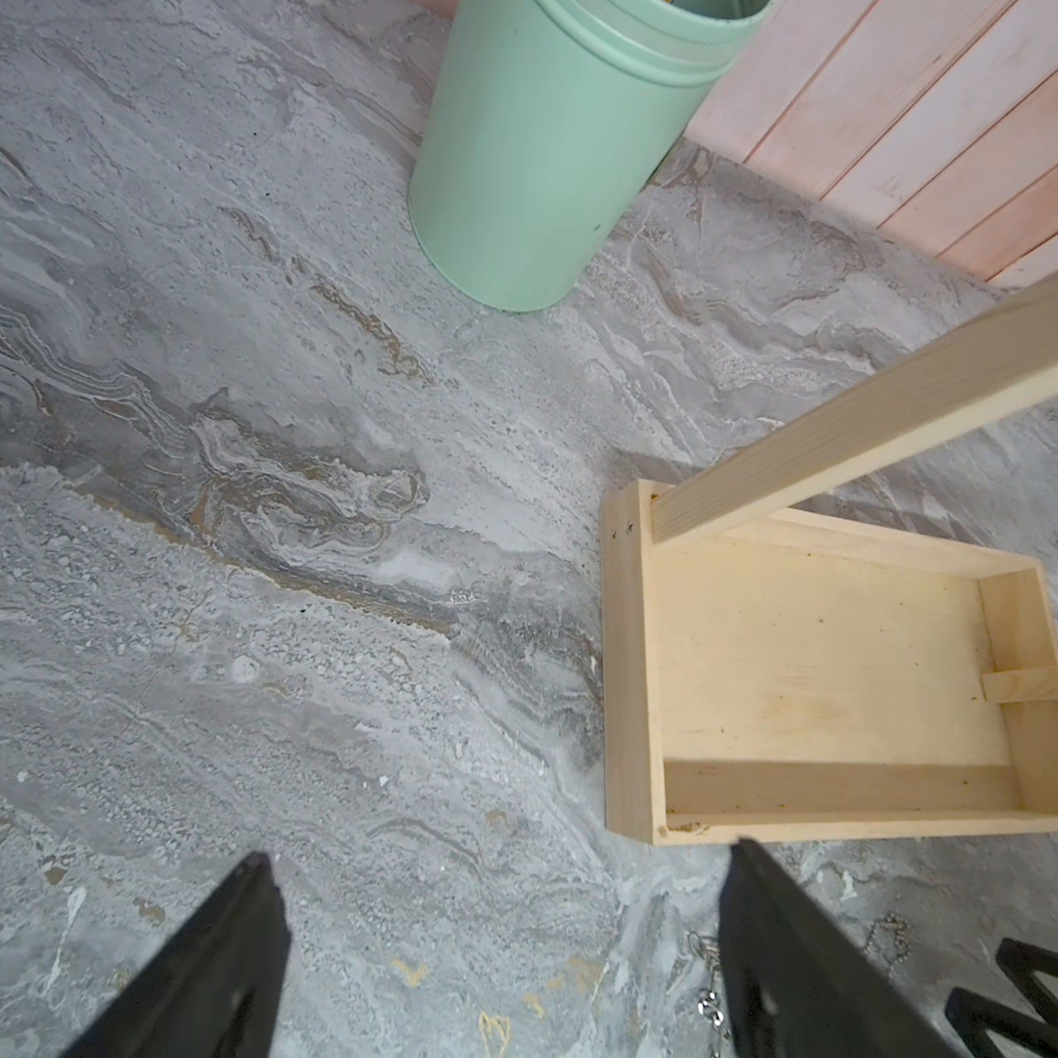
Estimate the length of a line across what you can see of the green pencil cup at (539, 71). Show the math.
Physical size ~ 9.4 cm
Opposite edges: (457, 12), (661, 159)
Size in the image = sqrt((661 - 457)**2 + (159 - 12)**2) = 251 px
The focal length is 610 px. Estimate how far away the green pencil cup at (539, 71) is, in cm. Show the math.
Depth = focal length * physical size / size in the image = 610 * 9.4 / 251 = 22.8 cm
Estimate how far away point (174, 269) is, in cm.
27.4
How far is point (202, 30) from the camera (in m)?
0.311
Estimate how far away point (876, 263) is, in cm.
46.4
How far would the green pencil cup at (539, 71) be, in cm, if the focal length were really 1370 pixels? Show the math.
Depth = focal length * physical size / size in the image = 1370 * 9.4 / 251 = 51.3 cm
